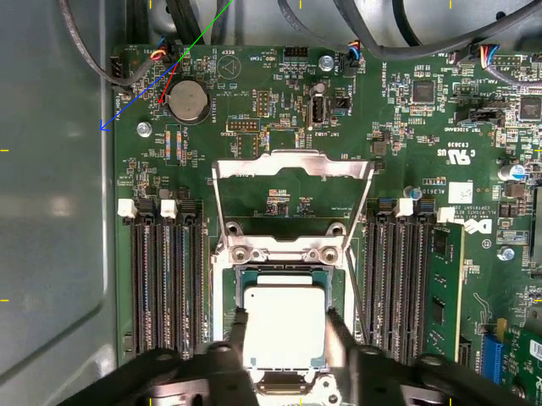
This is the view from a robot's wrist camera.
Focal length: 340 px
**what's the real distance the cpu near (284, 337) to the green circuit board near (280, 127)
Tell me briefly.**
approx 0.112 metres

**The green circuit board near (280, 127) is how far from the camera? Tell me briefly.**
0.179 metres.

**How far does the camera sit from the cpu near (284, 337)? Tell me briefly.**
Roughly 0.177 metres from the viewpoint.

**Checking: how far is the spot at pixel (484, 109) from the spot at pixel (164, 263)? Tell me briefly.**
It comes to 0.185 metres.

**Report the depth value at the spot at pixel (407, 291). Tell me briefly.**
Around 0.180 metres.

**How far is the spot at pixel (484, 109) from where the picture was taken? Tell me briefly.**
Roughly 0.170 metres from the viewpoint.

